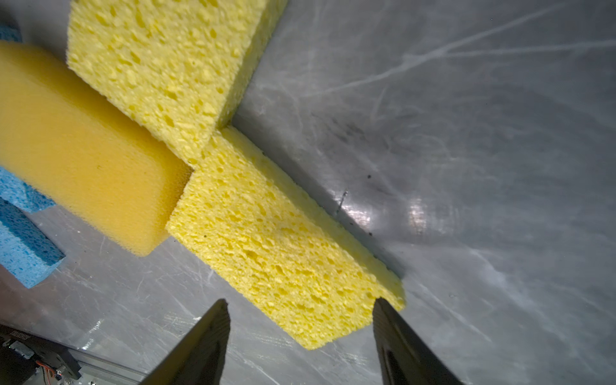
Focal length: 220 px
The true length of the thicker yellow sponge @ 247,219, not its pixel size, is 121 mm.
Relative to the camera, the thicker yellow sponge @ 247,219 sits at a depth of 113 mm.
